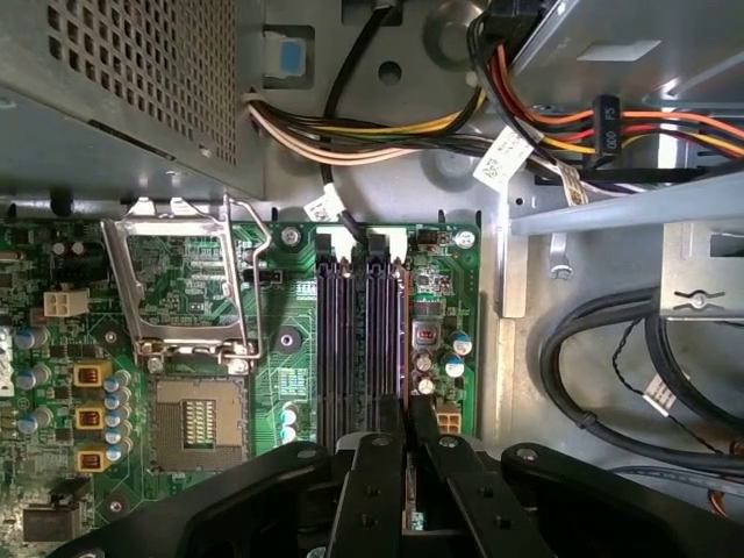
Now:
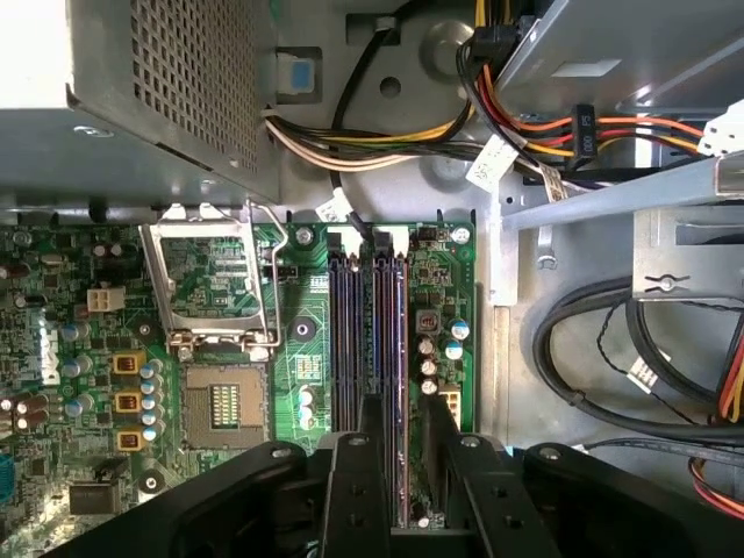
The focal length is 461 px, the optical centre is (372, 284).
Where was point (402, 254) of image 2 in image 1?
[400, 259]
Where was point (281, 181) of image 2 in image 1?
[267, 175]
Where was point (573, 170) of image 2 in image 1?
[593, 169]
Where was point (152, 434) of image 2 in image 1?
[117, 453]
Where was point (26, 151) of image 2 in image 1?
out of view
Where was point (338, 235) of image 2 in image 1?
[328, 237]
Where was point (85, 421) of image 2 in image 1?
[42, 438]
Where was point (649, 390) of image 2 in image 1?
[666, 412]
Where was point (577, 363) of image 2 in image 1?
[588, 381]
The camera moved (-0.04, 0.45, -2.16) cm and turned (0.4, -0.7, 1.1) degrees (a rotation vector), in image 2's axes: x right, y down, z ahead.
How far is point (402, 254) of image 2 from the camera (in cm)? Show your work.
Match in image 1: (400, 259)
Lens distortion: small
Corrected for the turn = (400, 259) rotated by (-0.4, 0.7, -1.1) degrees = (405, 262)
Parallax in y = 262 - 254 = 8 px, too small to triangulate
Estimated depth ≈ 20.0 cm
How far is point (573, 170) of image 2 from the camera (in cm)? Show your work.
Match in image 1: (593, 169)
Lens distortion: small
Corrected for the turn = (593, 169) rotated by (-0.4, 0.7, -1.1) degrees = (597, 167)
Parallax in x = 597 - 573 = 24 px
Pixels from centre = 597 - 372 = 225 px
Depth = (focal length × move right - pixels from centre × move ahead) / parallax = (461 × (-0.04) - 225 × (-2.16)) / 24 = (-18.44 - (-486)) / 24 = 467.56 / 24 = 19.5 cm
